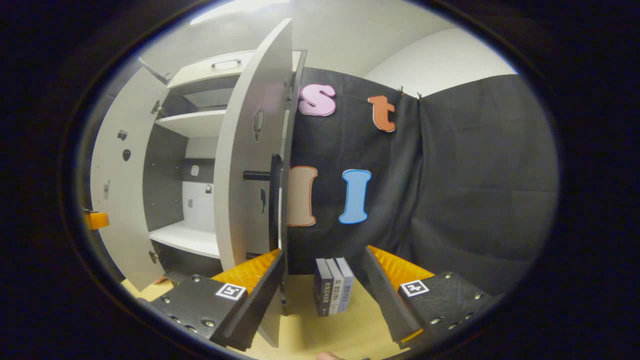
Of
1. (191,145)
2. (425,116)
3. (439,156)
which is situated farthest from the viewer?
(425,116)

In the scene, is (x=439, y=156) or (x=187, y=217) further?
(x=439, y=156)

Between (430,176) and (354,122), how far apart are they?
0.511m

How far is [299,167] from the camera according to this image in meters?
0.716

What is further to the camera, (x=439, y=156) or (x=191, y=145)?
(x=439, y=156)

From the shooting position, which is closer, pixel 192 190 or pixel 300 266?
pixel 192 190

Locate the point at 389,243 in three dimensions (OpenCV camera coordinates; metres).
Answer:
(0.399, 0.398, 0.824)

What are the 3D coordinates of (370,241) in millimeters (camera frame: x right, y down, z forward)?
(271, 356, 801)

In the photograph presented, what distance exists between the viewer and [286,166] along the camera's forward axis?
355 mm

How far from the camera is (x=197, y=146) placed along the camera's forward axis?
0.531m

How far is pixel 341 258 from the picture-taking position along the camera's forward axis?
0.578 m

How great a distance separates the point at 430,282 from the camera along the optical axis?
63mm

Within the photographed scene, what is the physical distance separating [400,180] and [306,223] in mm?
524

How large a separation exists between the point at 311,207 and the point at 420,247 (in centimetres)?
64.5

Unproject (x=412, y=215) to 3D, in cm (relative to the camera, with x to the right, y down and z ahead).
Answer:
(51.2, 20.0, 78.8)

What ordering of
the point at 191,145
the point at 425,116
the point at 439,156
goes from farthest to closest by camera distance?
the point at 425,116 → the point at 439,156 → the point at 191,145

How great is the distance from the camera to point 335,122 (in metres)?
0.738

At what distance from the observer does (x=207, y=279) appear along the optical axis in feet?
0.213

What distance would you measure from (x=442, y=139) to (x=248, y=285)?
3.123 feet

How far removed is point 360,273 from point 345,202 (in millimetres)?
538

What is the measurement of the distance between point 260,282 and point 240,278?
1.6 centimetres

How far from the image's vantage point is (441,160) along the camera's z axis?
647 millimetres

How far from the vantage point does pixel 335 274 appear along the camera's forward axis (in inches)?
17.67
